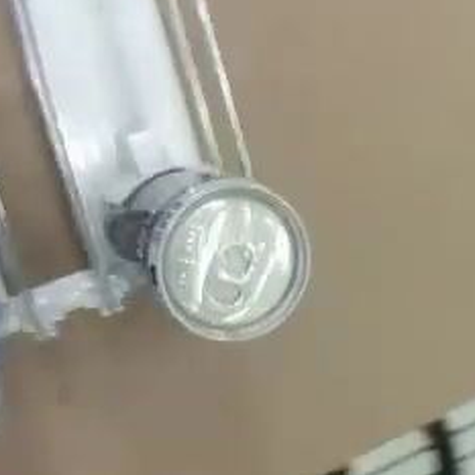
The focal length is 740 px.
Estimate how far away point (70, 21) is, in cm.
32.5
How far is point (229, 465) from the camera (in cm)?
42.8
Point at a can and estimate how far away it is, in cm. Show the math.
Pixel: (223, 247)
Opposite edges: (163, 300), (271, 192)
Span in the image = √((271 - 163)² + (300 - 192)²) = 153 px
True span ≈ 5.1 cm
Depth = focal length × true span / span in the image = 740 × 5.1 / 153 = 24.7 cm
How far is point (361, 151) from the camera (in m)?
0.415
